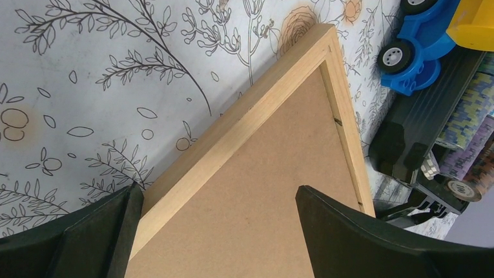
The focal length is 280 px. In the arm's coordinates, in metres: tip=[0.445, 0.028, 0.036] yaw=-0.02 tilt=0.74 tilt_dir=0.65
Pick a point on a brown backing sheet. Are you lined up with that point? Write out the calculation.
Brown backing sheet: at (225, 257)
Spot straight below the gripper: (205, 179)
Error right in the picture ≈ 0.017 m
Error up in the picture ≈ -0.075 m
Picture right, in the arm's axes = (cos(yaw), sin(yaw)) = (cos(-0.02), sin(-0.02)) = (1.000, -0.020)
Picture up, in the arm's axes = (-sin(yaw), cos(yaw)) = (0.020, 1.000)
Move = error right × picture right + error up × picture up = 0.017 × (1.000, -0.020) + (-0.075) × (0.020, 1.000) = (0.016, -0.075) m
Target = tip + move = (0.445, 0.028) + (0.016, -0.075) = (0.461, -0.047) m
Length of the move = √(0.016² + (-0.075)²) = 0.077 m
Lined up (within 0.02 m)? 0.077 ≥ 0.02, so no
